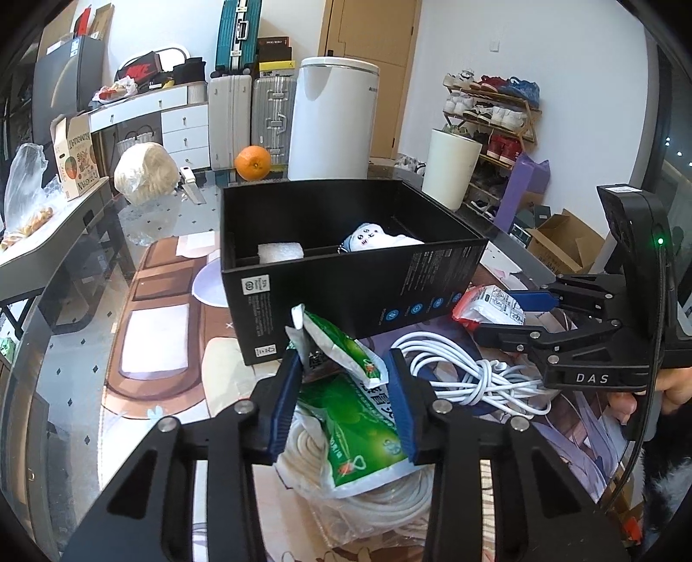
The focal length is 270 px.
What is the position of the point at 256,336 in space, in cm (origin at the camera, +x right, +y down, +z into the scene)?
(-5.0, 2.8, 14.3)

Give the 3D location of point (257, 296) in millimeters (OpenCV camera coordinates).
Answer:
(-43, 5, 126)

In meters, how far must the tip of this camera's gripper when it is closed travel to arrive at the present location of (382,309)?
0.05

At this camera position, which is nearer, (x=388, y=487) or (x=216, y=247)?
(x=388, y=487)

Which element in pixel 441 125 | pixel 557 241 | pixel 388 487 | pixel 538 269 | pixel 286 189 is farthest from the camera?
pixel 441 125

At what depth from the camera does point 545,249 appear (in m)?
1.01

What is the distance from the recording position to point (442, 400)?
3.04 inches

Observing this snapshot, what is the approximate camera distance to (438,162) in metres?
0.36

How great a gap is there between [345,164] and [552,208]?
149.6cm

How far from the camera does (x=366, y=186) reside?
0.783 feet

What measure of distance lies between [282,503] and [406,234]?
0.799ft

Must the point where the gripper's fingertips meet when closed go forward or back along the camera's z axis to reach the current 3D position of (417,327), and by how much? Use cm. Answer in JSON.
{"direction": "forward", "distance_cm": 7.0}

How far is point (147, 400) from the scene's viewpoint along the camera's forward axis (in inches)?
4.72

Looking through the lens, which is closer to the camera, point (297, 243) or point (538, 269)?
point (297, 243)

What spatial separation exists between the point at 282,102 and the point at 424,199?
5.817 feet

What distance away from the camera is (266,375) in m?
0.15

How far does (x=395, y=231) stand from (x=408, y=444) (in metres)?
0.23

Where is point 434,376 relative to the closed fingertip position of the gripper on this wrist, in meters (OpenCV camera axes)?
(0.061, 0.026, 0.036)

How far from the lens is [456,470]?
0.05 m

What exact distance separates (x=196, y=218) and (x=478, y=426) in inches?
13.98

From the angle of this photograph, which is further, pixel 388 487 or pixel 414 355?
pixel 414 355

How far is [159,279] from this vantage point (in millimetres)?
202

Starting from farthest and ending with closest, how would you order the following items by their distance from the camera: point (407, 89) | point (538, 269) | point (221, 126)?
point (407, 89) → point (221, 126) → point (538, 269)

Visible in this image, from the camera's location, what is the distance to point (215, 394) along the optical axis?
0.14 metres

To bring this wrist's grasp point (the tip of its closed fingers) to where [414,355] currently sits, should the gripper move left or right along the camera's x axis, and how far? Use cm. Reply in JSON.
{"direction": "right", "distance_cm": 4.4}

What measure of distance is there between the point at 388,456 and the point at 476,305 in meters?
0.13

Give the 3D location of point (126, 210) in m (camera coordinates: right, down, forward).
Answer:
(-0.360, -0.127, 0.314)
